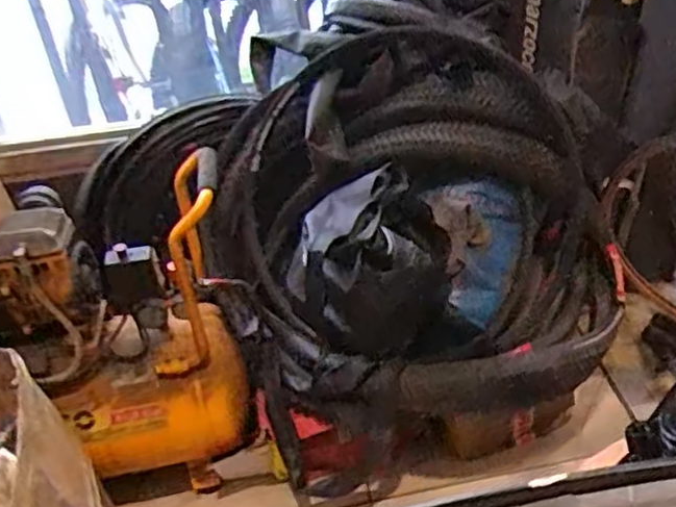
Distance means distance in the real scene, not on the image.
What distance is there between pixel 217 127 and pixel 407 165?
0.371 m

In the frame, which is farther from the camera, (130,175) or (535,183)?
(130,175)

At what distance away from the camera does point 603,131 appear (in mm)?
1318

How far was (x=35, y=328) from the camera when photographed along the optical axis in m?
1.241

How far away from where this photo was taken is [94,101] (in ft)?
6.561

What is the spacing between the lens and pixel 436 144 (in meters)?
1.279

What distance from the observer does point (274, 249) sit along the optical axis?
53.94 inches

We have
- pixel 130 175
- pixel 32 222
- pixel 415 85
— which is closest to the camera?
pixel 32 222

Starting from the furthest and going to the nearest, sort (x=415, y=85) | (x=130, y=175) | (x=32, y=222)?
1. (x=130, y=175)
2. (x=415, y=85)
3. (x=32, y=222)

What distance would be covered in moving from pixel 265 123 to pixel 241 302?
331mm

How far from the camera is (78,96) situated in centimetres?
164.4

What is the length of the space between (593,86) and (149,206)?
3.085ft

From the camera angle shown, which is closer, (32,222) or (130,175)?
(32,222)

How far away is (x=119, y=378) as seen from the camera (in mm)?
1272

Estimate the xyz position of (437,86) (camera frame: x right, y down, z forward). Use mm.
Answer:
(179, -293, 1258)

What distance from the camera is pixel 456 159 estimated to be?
1.295m

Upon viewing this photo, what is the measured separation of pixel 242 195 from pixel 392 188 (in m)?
0.308

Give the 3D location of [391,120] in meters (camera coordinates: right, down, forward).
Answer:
(0.099, -0.238, 1.290)

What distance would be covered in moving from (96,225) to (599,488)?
1485mm

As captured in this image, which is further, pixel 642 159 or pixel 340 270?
pixel 642 159

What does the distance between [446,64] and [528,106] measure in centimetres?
16.3

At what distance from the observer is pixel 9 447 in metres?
0.953

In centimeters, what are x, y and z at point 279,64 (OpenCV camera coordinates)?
(-10.0, -35.0, 138.1)
